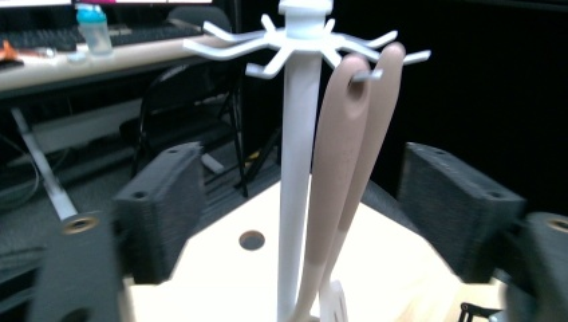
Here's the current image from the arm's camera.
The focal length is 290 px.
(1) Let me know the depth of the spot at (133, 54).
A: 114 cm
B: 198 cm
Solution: A
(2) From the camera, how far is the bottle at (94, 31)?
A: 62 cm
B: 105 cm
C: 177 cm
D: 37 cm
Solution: B
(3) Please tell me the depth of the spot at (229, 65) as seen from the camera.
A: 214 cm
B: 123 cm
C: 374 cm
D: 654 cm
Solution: B
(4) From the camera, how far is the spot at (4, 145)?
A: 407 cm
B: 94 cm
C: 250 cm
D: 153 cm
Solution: D
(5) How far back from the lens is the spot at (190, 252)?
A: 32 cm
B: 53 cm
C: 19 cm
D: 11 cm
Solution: B
